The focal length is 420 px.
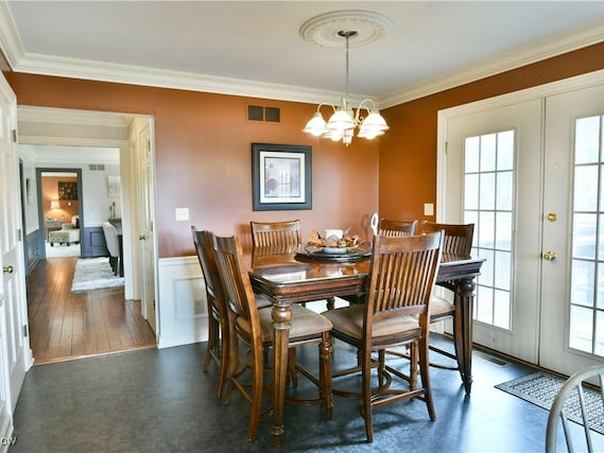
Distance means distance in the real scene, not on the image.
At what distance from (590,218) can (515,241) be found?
23.0 inches

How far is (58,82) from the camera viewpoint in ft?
10.8

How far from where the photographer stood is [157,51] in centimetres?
311

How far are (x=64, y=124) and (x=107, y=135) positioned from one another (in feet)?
1.52

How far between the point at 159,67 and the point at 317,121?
161 cm

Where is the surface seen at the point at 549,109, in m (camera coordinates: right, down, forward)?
(1.79, -0.85, 3.06)

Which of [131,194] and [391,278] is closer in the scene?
[391,278]

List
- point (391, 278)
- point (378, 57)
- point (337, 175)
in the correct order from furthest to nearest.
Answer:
point (337, 175), point (378, 57), point (391, 278)

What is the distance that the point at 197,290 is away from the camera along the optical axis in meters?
3.86

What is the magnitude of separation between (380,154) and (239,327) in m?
2.93

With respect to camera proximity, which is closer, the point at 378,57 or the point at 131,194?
the point at 378,57

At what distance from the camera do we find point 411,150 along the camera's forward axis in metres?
4.31

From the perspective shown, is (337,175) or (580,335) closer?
(580,335)

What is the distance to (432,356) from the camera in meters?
3.40

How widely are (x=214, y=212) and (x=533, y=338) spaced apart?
9.35 ft

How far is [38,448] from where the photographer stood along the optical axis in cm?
219

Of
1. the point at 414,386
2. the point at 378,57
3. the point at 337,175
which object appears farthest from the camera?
the point at 337,175

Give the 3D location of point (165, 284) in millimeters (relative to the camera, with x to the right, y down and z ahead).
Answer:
(-1227, 523, 3738)

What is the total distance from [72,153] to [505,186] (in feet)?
28.6

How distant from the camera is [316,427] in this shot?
7.80 ft

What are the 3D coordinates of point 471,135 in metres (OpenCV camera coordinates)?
(1.47, -0.79, 3.64)

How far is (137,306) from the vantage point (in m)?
5.06

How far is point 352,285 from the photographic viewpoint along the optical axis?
2.29m
